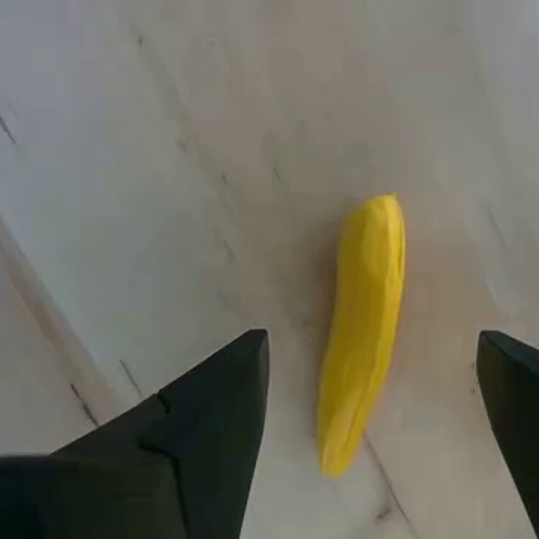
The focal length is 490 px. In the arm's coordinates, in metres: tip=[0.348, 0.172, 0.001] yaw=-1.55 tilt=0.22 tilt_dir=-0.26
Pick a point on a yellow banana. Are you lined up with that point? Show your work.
Yellow banana: at (370, 247)
Spot straight below the gripper: (386, 351)
Gap right in the image ≈ -0.004 m
Gap up in the image ≈ 0.024 m
Image right, in the arm's axes = (cos(yaw), sin(yaw)) = (cos(-1.55), sin(-1.55)) = (0.021, -1.000)
Image up, in the arm's axes = (-sin(yaw), cos(yaw)) = (1.000, 0.021)
Move = gap right × image right + gap up × image up = -0.004 × (0.021, -1.000) + 0.024 × (1.000, 0.021) = (0.024, 0.005) m
Target = tip + move = (0.348, 0.172) + (0.024, 0.005) = (0.372, 0.177) m
Distance to move = √(0.024² + 0.005²) = 0.025 m
Lined up (within 0.02 m)? 0.025 ≥ 0.02, so no
